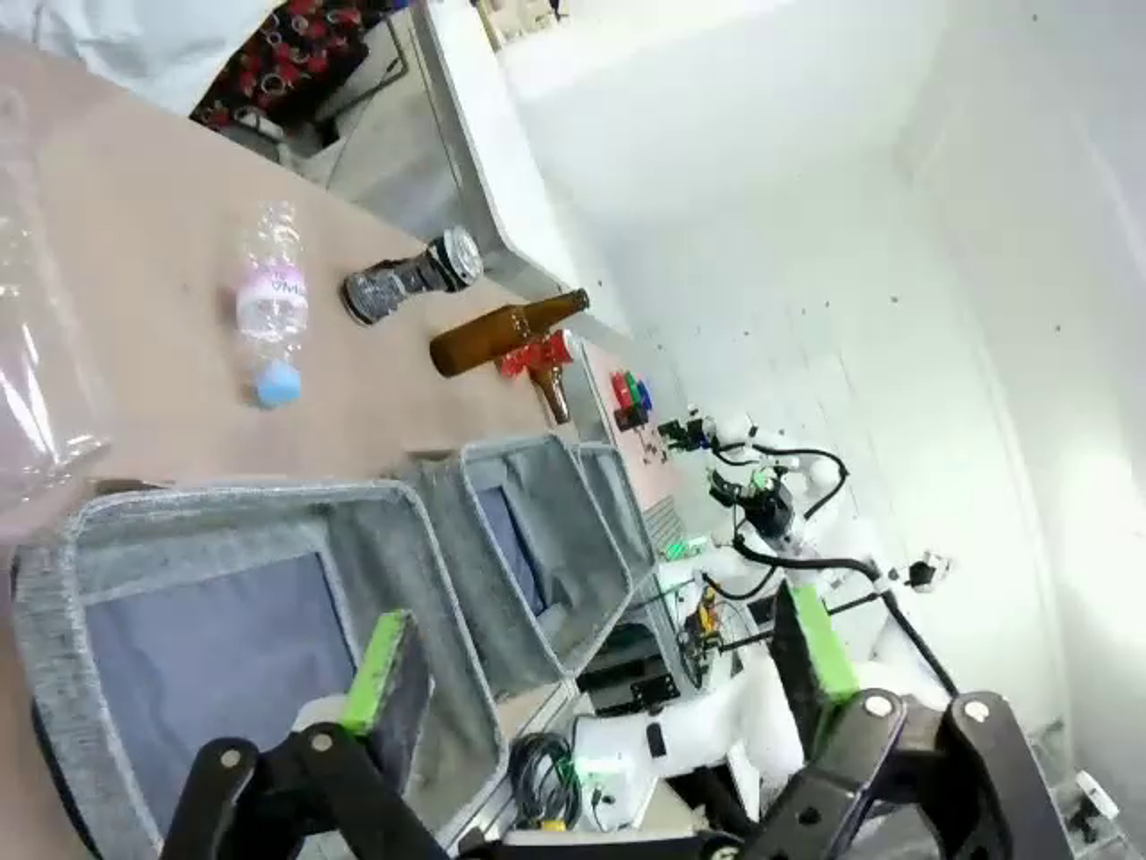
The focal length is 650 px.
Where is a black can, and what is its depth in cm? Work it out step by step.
Pixel: (448, 267)
Endpoints: (347, 310), (477, 249)
Size in pixels = √((477 - 347)² + (310 - 249)²) = 144 px
Physical size ≈ 13.8 cm
Distance from the camera = focal length · physical size / size in pixels = 650 · 13.8 / 144 = 62.3 cm
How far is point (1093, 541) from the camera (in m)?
2.472
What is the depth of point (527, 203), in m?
1.565
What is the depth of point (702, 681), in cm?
206.8
